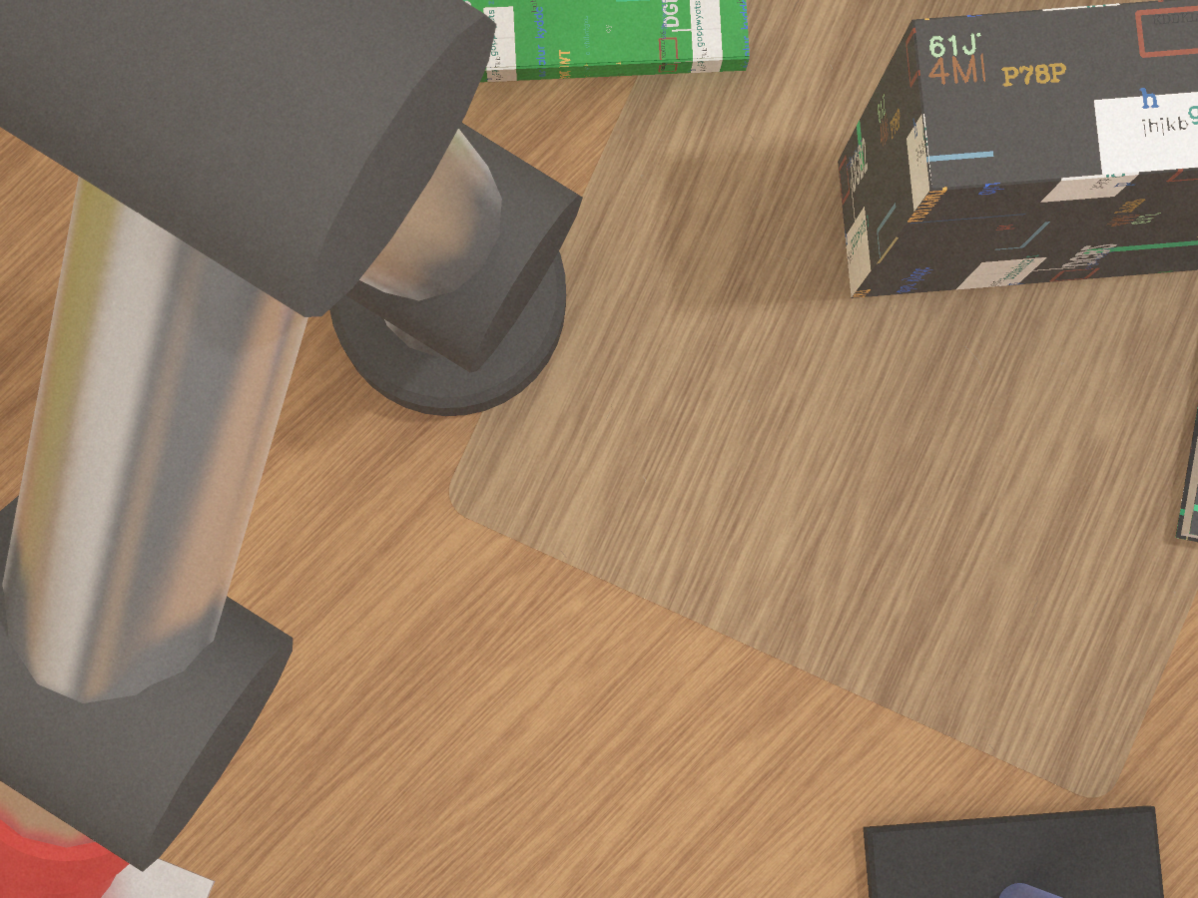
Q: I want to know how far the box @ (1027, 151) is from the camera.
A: roughly 78.9 centimetres
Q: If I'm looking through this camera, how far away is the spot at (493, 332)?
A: roughly 81.9 centimetres
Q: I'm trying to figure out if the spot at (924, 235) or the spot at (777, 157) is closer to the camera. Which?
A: the spot at (924, 235)
